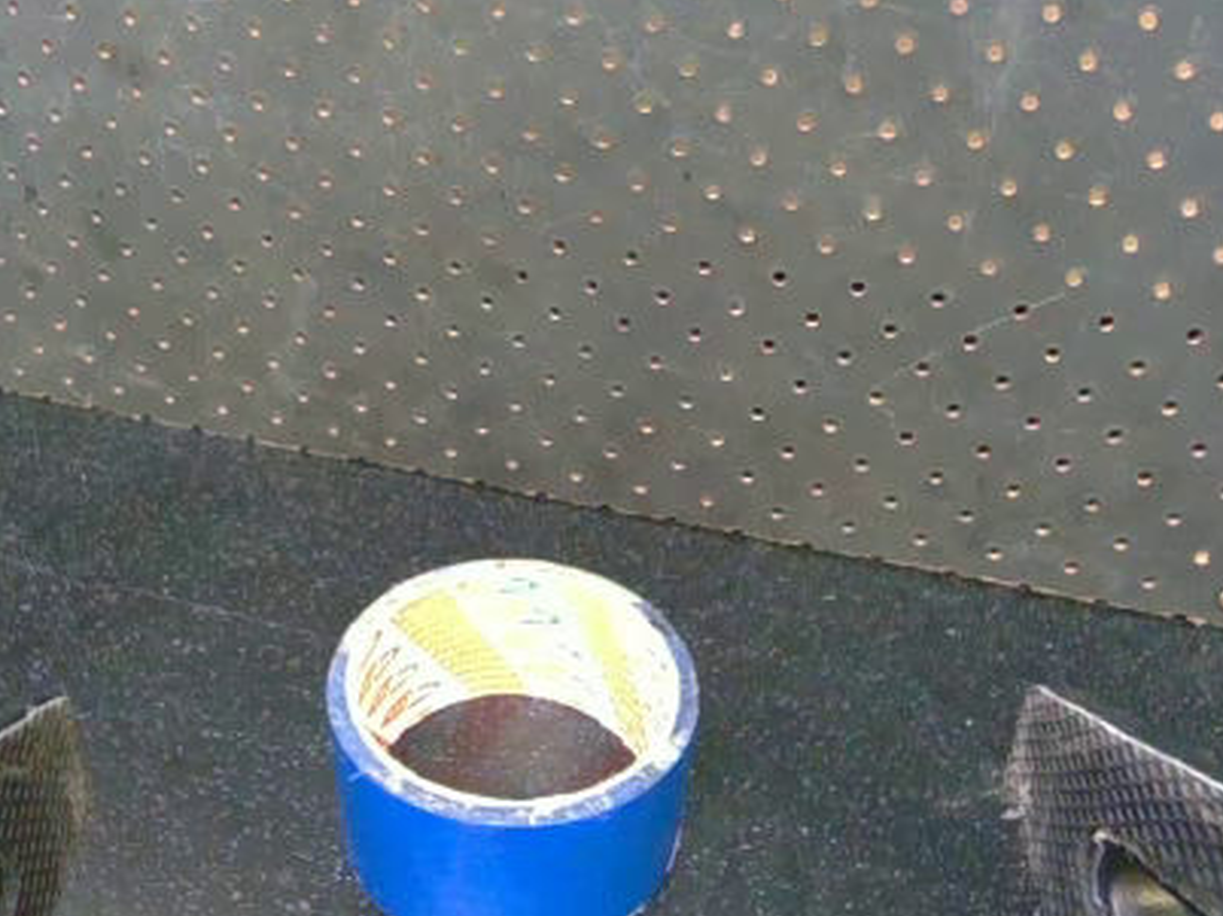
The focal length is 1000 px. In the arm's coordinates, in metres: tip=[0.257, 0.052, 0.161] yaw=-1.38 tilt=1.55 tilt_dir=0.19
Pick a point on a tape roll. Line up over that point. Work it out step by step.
Tape roll: at (512, 741)
Spot straight below the gripper: below the picture
Gap right in the picture ≈ -0.007 m
Gap up in the picture ≈ 0.138 m
Picture right, in the arm's axes = (cos(yaw), sin(yaw)) = (cos(-1.38), sin(-1.38)) = (0.190, -0.982)
Picture up, in the arm's axes = (-sin(yaw), cos(yaw)) = (0.982, 0.190)
Move = gap right × picture right + gap up × picture up = -0.007 × (0.190, -0.982) + 0.138 × (0.982, 0.190) = (0.134, 0.033) m
New position = tip + move = (0.257, 0.052) + (0.134, 0.033) = (0.391, 0.085) m
Distance to move = √(0.134² + 0.033²) = 0.138 m
Already lined up (within 0.02 m)? 0.138 ≥ 0.02, so no
